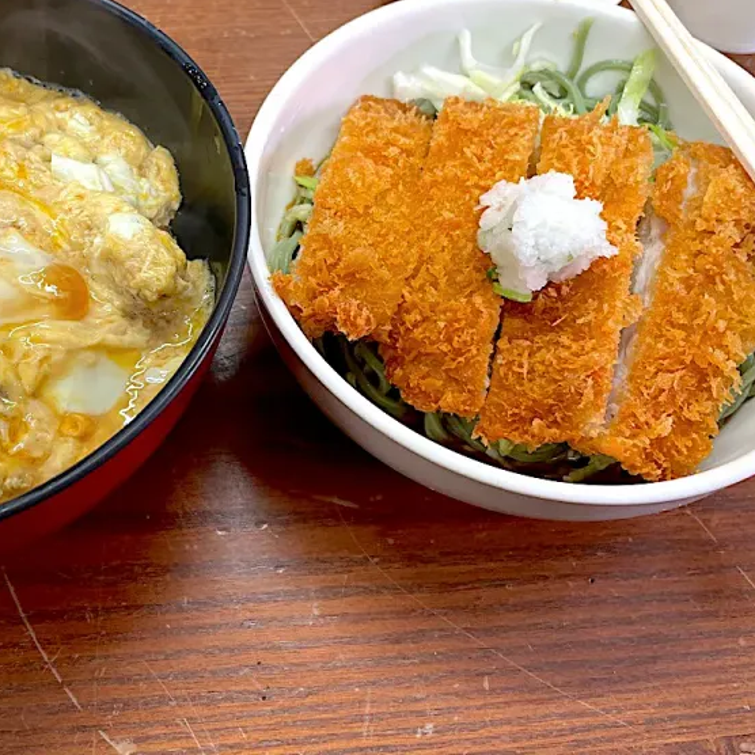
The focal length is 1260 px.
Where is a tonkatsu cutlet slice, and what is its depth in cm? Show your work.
Location: (577, 306)
Endpoints: (534, 444), (618, 124)
Apparent span = √((618 − 534)² + (444 − 124)²) = 331 px
True span ≈ 8.8 cm
Depth = focal length × true span ÷ apparent span = 1260 × 8.8 ÷ 331 = 33.5 cm
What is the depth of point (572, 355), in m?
0.330
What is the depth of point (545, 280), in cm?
33.2
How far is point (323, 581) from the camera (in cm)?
33.5
